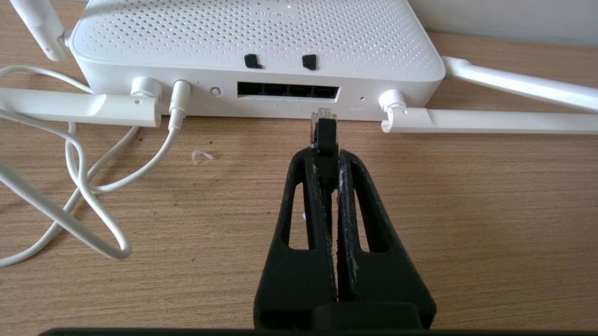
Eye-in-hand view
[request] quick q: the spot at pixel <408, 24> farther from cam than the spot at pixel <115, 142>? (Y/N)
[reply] Y
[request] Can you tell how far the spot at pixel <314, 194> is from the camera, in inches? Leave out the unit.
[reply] 3.9
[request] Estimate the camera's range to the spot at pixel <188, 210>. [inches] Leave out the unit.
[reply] 5.4
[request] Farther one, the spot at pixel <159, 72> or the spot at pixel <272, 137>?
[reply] spot at pixel <272, 137>
